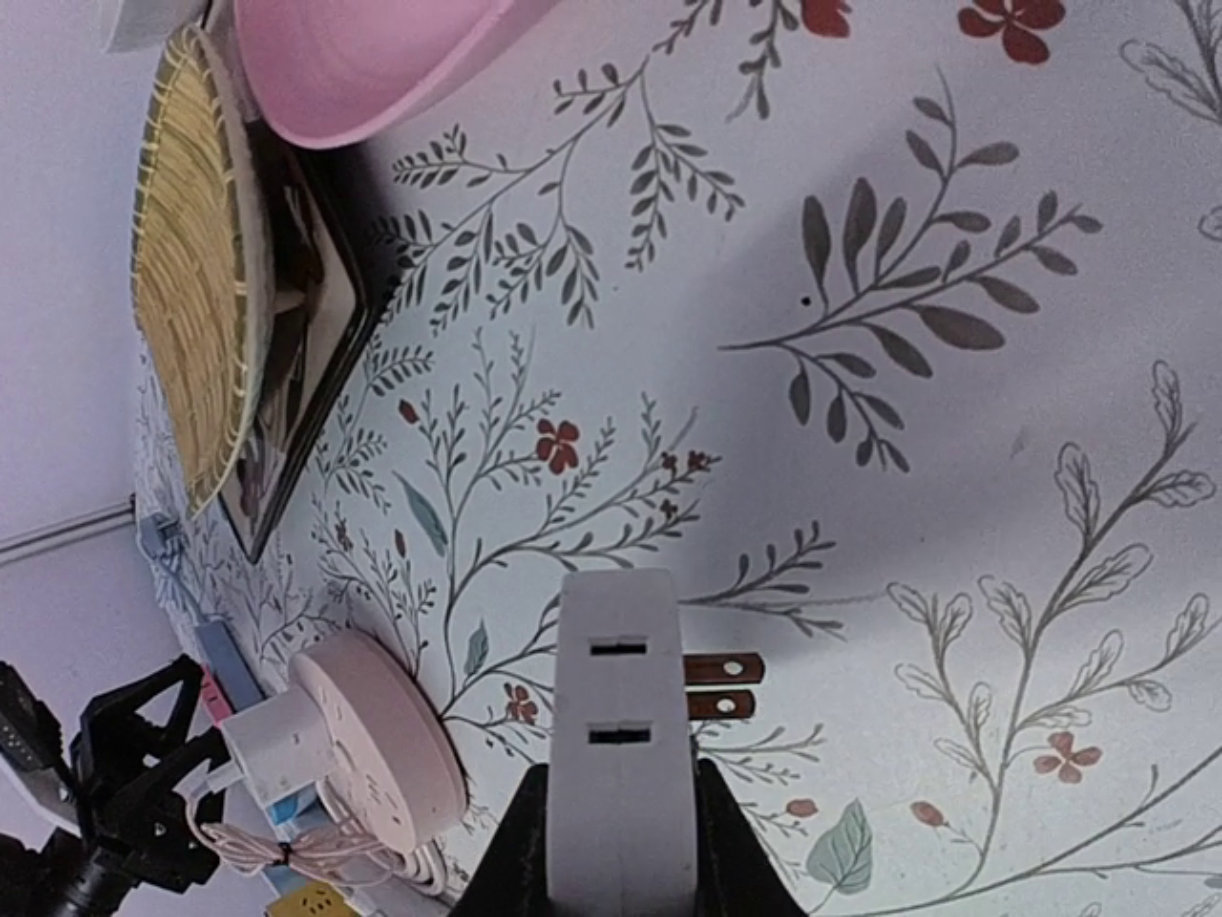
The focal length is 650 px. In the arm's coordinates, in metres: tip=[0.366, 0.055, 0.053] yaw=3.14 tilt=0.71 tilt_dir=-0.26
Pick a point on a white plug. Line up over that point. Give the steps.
White plug: at (621, 736)
Spot straight below the gripper: (766, 657)
Error right in the picture ≈ 0.011 m (measured in the arm's xy plane; from this camera angle, the point appears left of the landing spot)
Error up in the picture ≈ 0.025 m (measured in the arm's xy plane; from this camera angle, the point appears below the landing spot)
Picture right, in the arm's axes = (cos(yaw), sin(yaw)) = (cos(3.14), sin(3.14)) = (-1.000, 0.002)
Picture up, in the arm's axes = (-sin(yaw), cos(yaw)) = (-0.002, -1.000)
Move = error right × picture right + error up × picture up = 0.011 × (-1.000, 0.002) + 0.025 × (-0.002, -1.000) = (-0.011, -0.025) m
New position = tip + move = (0.366, 0.055) + (-0.011, -0.025) = (0.355, 0.030) m
Length of the move = √((-0.011)² + (-0.025)²) = 0.027 m
Lined up before the move (within 0.02 m)? 0.027 ≥ 0.02, so no
